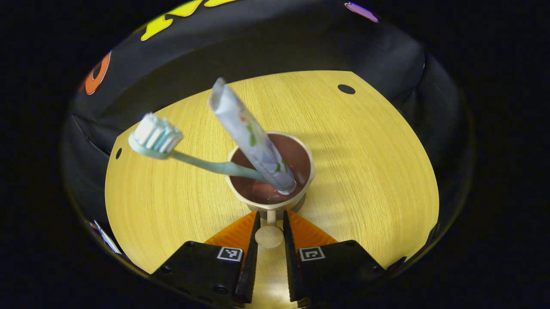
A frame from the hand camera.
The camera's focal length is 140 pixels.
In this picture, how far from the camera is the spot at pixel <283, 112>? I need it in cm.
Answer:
26.8 centimetres or so.
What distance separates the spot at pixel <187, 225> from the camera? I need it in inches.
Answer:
Depth: 7.2 inches.
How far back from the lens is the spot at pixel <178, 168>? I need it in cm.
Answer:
It's roughly 22.9 centimetres from the lens.
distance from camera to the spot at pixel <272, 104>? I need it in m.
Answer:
Estimated at 0.276 metres.
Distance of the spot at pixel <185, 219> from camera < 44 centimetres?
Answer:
yes
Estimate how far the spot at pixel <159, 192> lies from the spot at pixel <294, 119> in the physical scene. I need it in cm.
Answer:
33.8 centimetres
